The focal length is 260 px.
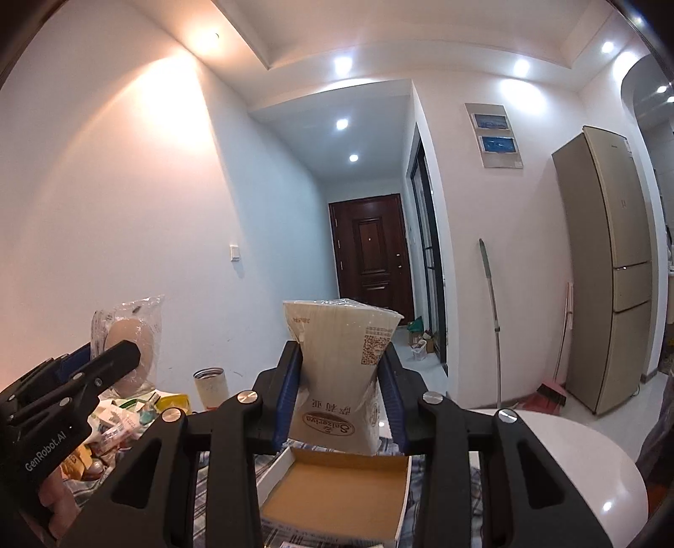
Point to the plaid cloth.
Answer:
(473, 522)

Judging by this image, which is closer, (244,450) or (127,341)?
(244,450)

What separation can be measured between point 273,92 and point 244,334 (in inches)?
67.81

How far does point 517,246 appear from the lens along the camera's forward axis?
133.2 cm

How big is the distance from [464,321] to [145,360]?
1.597m

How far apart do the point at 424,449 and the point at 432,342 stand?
3073 mm

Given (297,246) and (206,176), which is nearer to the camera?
(206,176)

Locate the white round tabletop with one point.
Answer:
(568, 464)

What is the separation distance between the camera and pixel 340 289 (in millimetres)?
4344

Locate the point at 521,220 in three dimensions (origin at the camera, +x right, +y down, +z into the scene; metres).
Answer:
(1.187, -0.389, 1.316)

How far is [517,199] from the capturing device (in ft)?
4.294

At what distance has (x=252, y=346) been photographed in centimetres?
151.7

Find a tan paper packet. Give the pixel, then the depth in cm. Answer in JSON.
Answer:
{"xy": [341, 370], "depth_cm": 9.8}

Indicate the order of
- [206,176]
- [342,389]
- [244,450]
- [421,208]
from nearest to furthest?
[244,450] < [342,389] < [206,176] < [421,208]

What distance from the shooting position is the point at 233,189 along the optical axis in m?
1.460

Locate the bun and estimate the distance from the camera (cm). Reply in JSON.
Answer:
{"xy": [126, 337], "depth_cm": 11.6}

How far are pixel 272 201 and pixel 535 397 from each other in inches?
100.32

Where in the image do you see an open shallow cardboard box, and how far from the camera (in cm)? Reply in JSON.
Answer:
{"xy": [338, 497], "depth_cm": 32.3}

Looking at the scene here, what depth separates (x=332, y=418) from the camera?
0.098m

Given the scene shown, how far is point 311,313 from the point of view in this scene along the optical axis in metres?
0.106

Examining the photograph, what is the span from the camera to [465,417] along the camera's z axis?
0.066 m

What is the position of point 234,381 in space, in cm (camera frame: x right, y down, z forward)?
(-55.5, 54.8, 126.7)
